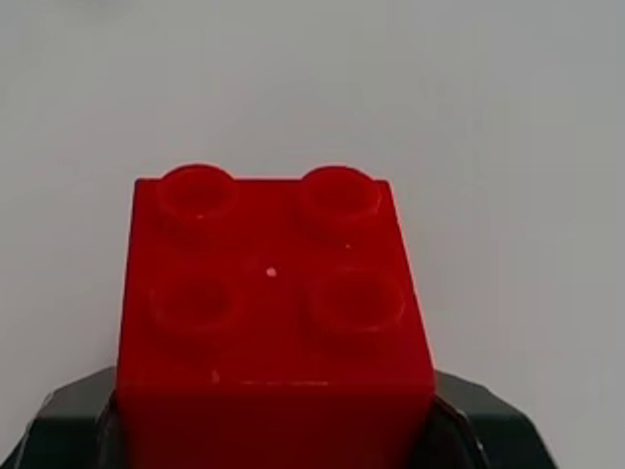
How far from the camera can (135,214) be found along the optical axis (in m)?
0.091

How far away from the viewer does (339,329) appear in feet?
0.254

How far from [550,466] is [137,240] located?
4.9cm

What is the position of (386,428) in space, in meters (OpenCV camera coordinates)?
(0.007, 0.020, 0.080)

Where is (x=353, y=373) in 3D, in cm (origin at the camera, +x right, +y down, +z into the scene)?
(0.4, 1.3, 7.6)

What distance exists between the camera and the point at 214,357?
0.076 m

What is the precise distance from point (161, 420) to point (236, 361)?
10 mm

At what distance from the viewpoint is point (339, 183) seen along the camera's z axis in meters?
0.094

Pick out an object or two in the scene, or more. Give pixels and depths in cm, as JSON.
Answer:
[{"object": "red cube", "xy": [271, 355], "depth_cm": 7.7}]

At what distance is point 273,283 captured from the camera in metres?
0.084

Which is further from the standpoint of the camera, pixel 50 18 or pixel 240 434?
pixel 50 18

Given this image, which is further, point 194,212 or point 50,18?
point 50,18

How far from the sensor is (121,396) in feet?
0.244

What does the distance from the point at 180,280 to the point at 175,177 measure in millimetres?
17

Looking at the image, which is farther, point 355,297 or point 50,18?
point 50,18

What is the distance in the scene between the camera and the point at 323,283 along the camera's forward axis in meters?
0.081

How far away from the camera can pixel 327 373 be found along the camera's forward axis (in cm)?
7.6
